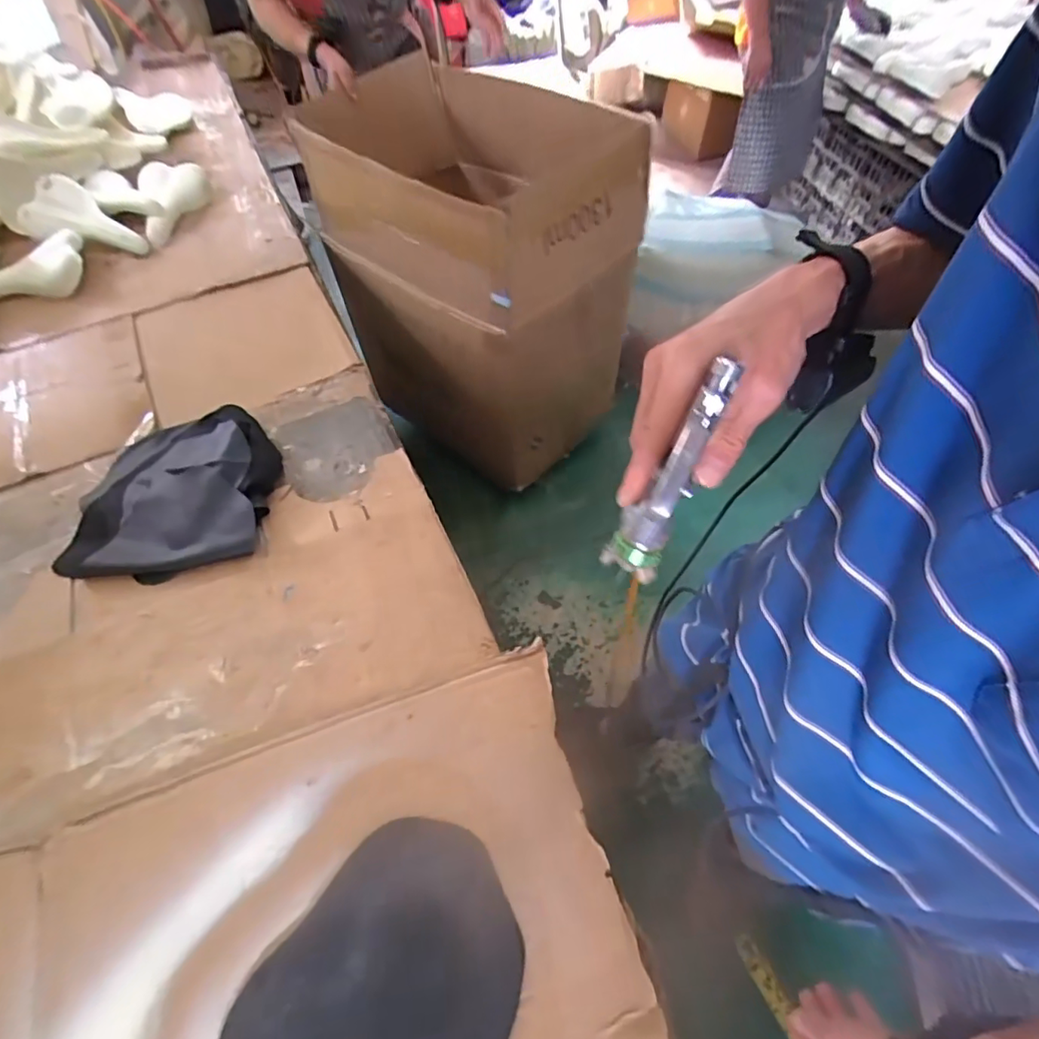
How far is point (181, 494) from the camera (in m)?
0.769
